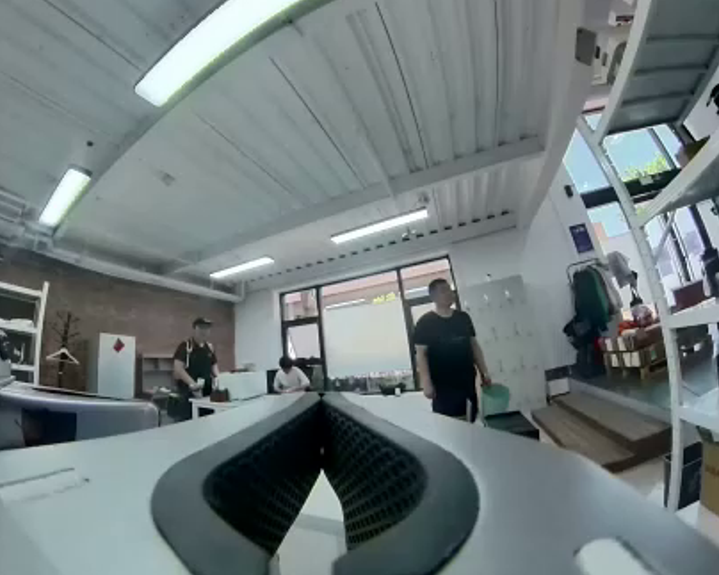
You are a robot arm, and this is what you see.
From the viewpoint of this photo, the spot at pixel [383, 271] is 4.87 m away.
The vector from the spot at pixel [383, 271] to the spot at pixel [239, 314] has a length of 3.26 m.
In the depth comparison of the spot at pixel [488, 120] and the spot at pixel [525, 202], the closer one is the spot at pixel [488, 120].
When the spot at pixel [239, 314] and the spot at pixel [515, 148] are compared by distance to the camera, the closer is the spot at pixel [515, 148].
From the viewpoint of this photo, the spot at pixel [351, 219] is 3.52 m away.
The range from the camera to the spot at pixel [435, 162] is 2.57 m.
